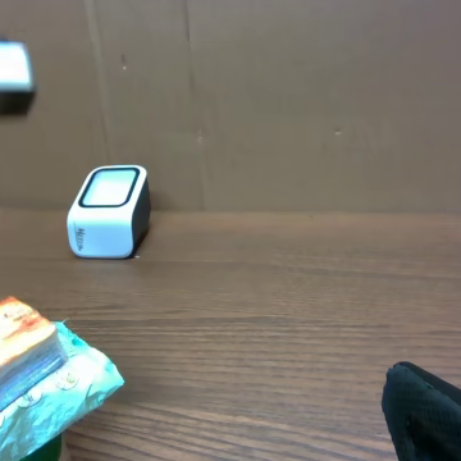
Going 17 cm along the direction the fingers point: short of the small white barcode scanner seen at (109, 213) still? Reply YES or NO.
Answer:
YES
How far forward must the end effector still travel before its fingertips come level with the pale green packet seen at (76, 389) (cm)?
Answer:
7.9 cm in the pointing direction.
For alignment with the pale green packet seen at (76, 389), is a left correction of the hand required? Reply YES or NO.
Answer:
YES
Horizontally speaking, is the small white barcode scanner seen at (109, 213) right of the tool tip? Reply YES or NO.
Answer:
NO
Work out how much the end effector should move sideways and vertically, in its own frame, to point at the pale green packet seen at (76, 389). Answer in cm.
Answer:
In the gripper frame, pointing the fingers straight at the pale green packet seen at (76, 389) calls for a shift of 5.4 cm left and 8.4 cm down.
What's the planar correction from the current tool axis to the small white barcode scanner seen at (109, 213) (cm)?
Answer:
Move the gripper 10.0 cm left and 12.7 cm down.
